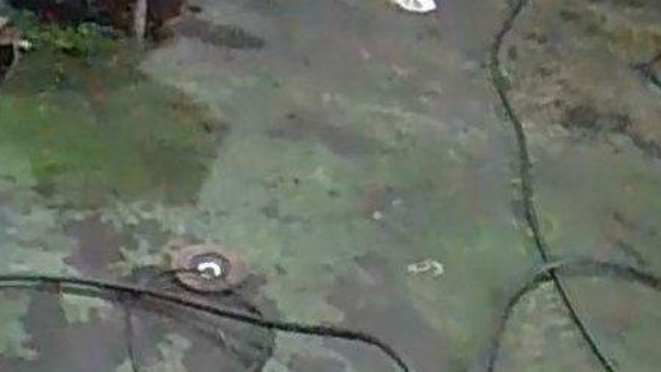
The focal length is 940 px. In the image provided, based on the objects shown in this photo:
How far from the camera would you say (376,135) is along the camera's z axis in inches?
64.89

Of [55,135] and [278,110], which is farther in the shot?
[278,110]

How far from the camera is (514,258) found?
139.1cm

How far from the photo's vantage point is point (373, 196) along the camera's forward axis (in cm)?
147.8

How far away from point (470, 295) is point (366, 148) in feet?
1.266

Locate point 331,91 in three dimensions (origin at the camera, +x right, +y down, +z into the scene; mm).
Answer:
(-3, -168, 1733)

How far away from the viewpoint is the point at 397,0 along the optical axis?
7.154 feet

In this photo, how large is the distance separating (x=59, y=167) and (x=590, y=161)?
0.907 m

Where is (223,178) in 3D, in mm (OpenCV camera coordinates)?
(-165, -11, 1429)

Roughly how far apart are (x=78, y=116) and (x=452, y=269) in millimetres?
669

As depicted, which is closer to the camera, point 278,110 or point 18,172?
point 18,172

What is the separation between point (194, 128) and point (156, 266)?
385 mm

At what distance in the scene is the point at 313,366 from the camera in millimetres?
1105

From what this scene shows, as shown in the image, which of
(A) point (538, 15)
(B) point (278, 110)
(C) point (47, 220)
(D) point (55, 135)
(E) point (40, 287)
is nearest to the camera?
(E) point (40, 287)

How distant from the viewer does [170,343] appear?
1101 millimetres

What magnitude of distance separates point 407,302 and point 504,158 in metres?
0.441

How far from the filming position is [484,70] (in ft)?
6.321

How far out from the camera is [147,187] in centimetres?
137.8

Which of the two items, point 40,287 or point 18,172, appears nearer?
point 40,287

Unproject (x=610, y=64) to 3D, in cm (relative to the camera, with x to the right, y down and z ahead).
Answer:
(58.3, -25.1, 211.0)

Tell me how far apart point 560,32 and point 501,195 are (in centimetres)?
89.1

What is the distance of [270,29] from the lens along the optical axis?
6.323 feet

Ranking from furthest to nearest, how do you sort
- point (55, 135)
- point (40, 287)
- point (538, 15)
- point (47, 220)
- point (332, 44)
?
point (538, 15), point (332, 44), point (55, 135), point (47, 220), point (40, 287)
